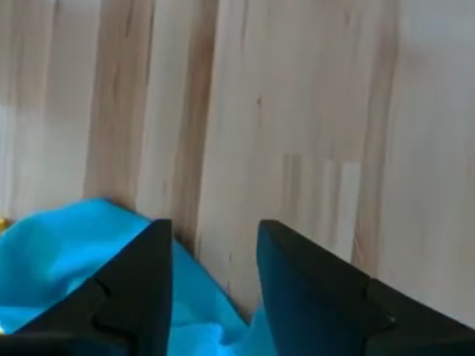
sideways move to the light blue towel at [53, 250]:
97 millimetres to the left
depth of the light blue towel at [53, 250]:
310 millimetres
